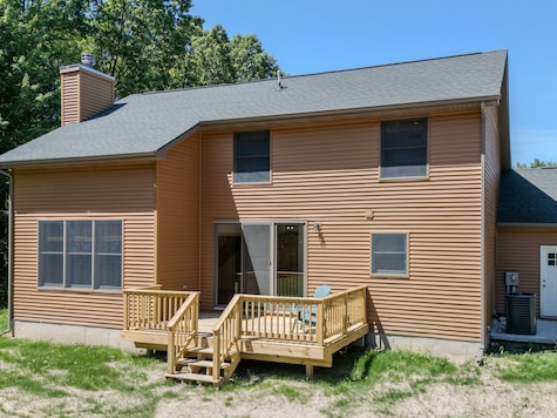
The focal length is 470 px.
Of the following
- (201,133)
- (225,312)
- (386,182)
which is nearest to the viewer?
(225,312)

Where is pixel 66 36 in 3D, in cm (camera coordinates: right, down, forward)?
(-984, -798, 2329)

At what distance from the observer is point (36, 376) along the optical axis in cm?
823

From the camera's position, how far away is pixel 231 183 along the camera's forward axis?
1081 cm

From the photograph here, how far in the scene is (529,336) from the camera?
30.9 ft

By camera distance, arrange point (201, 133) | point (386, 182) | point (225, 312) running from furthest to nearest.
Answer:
point (201, 133)
point (386, 182)
point (225, 312)

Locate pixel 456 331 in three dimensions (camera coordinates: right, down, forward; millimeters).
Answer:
(3341, 2294, 8415)

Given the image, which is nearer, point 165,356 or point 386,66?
point 165,356

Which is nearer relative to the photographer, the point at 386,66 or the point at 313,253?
the point at 313,253

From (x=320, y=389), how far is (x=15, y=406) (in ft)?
14.6

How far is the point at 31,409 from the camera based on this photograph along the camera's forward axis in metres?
6.81

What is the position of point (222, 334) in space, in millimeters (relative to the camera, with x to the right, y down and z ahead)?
(-916, 2059, 7695)

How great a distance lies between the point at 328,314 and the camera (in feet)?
25.2

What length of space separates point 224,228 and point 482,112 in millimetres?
5929

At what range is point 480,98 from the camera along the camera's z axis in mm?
8149

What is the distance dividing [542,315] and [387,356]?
5983 mm

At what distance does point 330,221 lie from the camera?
976cm

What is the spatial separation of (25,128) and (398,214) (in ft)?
52.2

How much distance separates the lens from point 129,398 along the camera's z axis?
284 inches

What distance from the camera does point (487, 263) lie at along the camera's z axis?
9.54 meters

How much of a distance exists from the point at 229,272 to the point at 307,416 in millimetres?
4788

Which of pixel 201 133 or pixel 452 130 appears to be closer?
pixel 452 130

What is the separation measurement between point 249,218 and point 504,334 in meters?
6.21
